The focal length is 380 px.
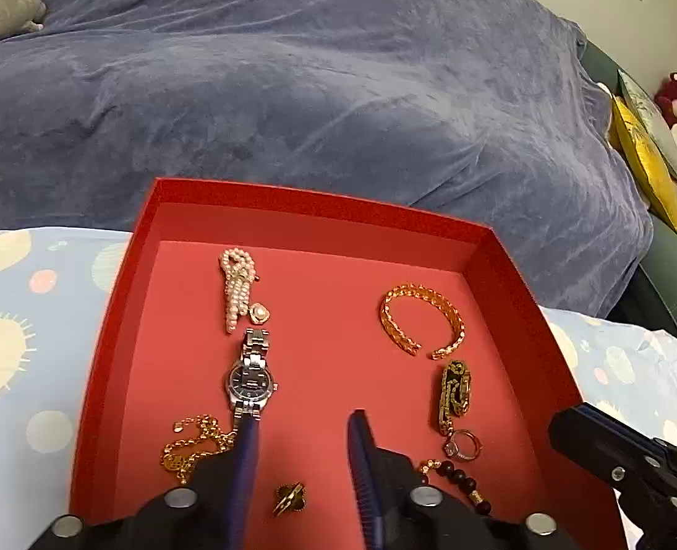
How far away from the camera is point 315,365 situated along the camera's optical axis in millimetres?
203

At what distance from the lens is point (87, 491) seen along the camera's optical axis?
9.3cm

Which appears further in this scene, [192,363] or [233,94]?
[233,94]

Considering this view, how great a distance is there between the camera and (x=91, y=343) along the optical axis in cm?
16.9

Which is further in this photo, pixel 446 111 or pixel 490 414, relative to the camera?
pixel 446 111

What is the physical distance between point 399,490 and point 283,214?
0.193 metres

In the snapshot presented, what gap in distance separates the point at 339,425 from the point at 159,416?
0.089 meters

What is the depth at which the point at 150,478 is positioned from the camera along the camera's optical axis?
0.133 m

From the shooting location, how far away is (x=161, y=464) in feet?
0.454

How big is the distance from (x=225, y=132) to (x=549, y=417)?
1.914ft

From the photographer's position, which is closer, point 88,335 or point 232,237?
point 88,335

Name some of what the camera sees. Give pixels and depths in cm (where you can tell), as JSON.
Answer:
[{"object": "blue-covered sofa", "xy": [271, 69], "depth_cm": 59.2}, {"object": "gold bracelet", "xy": [420, 317]}, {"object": "silver ring", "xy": [464, 445]}, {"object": "red tray", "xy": [117, 310], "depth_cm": 14.4}, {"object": "gold chain", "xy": [194, 453]}, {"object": "gold ring", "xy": [288, 497]}]

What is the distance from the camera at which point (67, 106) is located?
1.586 feet

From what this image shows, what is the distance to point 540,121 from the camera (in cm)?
91.3

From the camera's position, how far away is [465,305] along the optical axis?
0.276 m

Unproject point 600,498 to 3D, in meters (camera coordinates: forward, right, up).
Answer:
(0.141, 0.144, -0.109)

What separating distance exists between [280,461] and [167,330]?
3.62 inches

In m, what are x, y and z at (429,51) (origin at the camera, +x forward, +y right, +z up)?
(0.892, 0.253, 0.610)
